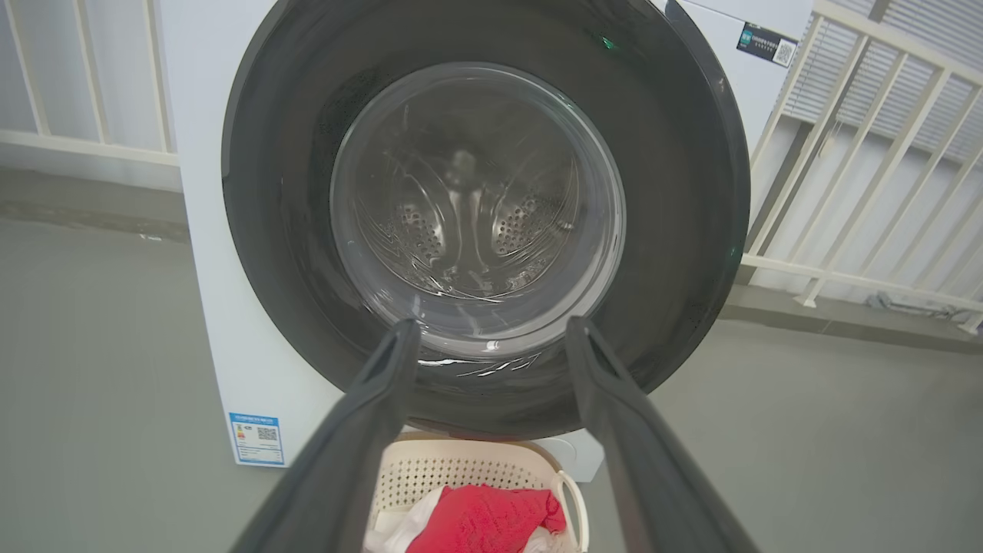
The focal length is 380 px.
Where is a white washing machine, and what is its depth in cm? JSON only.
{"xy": [465, 158], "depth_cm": 42.2}
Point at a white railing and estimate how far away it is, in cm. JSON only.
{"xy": [872, 31], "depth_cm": 103.9}
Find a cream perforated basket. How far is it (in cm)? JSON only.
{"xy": [425, 465], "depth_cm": 58.3}
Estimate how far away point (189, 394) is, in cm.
72.0
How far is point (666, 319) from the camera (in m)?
0.408
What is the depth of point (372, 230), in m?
0.453
